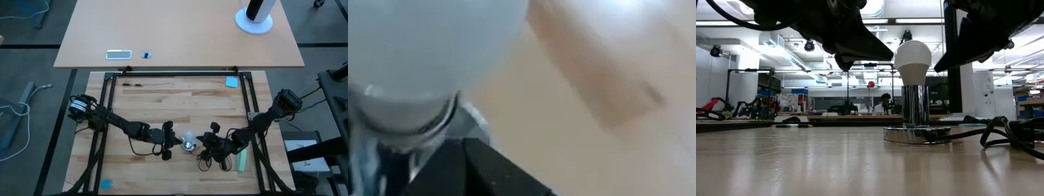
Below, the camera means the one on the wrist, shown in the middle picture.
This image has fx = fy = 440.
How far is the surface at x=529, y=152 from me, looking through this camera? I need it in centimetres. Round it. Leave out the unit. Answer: 23
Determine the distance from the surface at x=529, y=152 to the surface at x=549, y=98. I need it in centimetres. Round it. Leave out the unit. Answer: 4
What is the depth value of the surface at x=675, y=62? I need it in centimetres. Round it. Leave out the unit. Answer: 29
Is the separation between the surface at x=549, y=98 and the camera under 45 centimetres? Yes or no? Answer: Yes.
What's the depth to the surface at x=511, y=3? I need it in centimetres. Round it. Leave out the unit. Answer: 12
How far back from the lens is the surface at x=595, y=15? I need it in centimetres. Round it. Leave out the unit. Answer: 30
